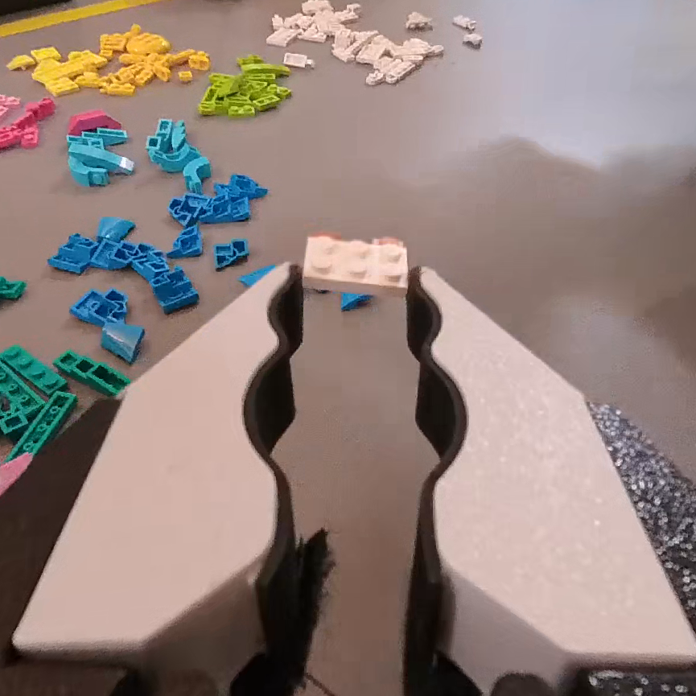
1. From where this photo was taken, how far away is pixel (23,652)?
0.063m.
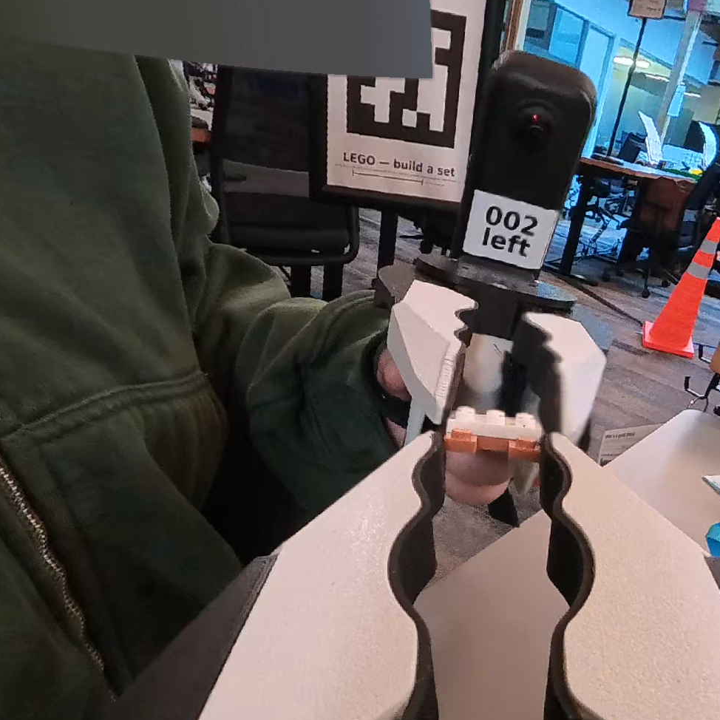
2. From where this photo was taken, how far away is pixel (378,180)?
0.947m.
